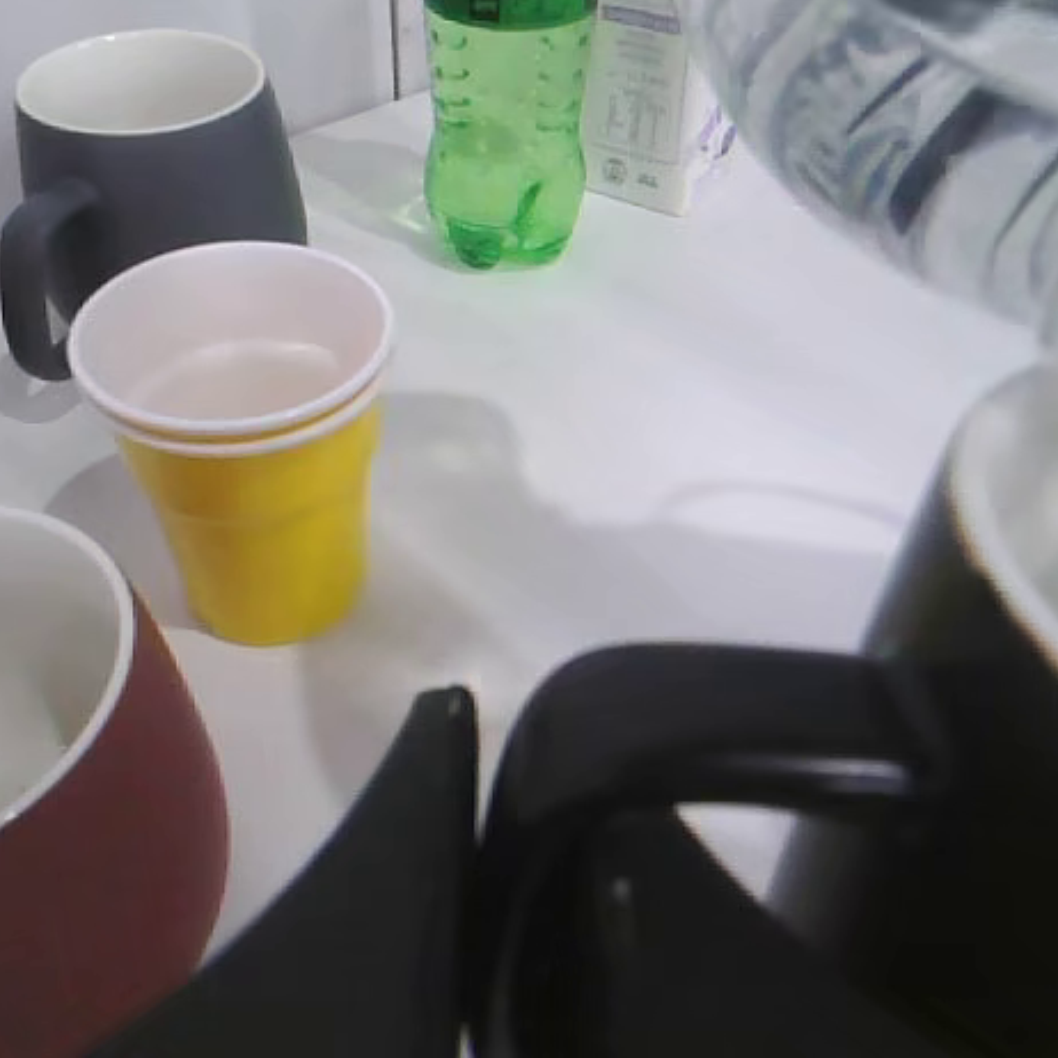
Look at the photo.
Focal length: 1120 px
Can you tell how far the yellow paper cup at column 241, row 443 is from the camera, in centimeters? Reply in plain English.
The estimated depth of the yellow paper cup at column 241, row 443 from the camera is 23.5 centimeters.
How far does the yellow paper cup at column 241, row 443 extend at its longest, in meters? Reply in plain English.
The span of the yellow paper cup at column 241, row 443 along its longest direction is 0.098 meters.
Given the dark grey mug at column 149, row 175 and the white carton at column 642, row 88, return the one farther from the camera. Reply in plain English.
Of the dark grey mug at column 149, row 175 and the white carton at column 642, row 88, the one sitting further away is the white carton.
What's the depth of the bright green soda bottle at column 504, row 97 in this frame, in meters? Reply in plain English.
The z-distance from the camera to the bright green soda bottle at column 504, row 97 is 0.399 meters.
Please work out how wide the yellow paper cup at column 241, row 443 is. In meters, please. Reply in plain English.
The span of the yellow paper cup at column 241, row 443 from edge to edge is 0.058 meters.
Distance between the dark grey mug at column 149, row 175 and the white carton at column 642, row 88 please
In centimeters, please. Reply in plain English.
A string stretched from the dark grey mug at column 149, row 175 to the white carton at column 642, row 88 would measure 19.9 centimeters.
